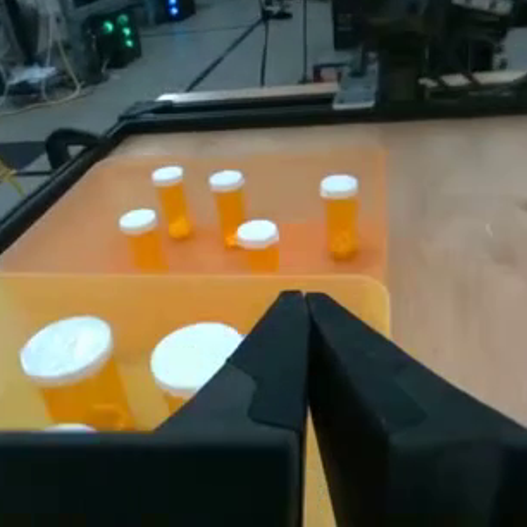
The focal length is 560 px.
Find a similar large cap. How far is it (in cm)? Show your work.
Pixel: (66, 352)
Edge pixels: (21, 366), (111, 336)
Span in pixels = √((111 − 21)² + (366 − 336)²) = 95 px
Real span ≈ 4.4 cm
Depth = focal length × real span ÷ span in pixels = 560 × 4.4 ÷ 95 = 25.9 cm
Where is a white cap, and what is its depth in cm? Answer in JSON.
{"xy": [192, 353], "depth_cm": 25.8}
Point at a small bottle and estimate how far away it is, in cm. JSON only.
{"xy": [226, 181], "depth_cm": 43.6}
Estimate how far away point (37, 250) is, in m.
0.402
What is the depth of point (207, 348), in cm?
25.9
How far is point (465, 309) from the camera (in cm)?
36.1
